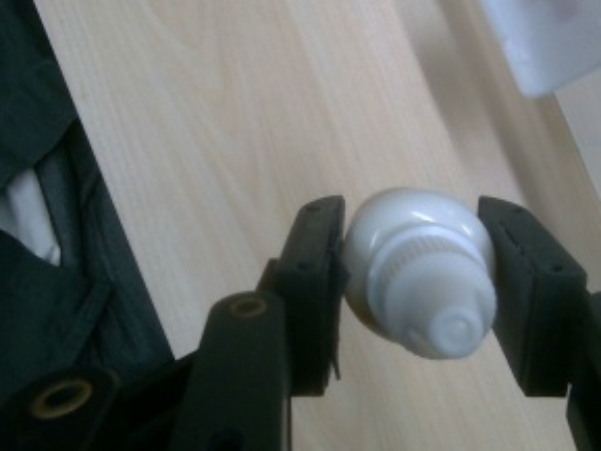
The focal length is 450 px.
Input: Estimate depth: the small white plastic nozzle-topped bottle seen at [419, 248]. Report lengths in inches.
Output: 3.0 in.
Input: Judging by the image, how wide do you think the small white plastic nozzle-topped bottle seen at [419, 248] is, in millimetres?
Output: 27 mm.
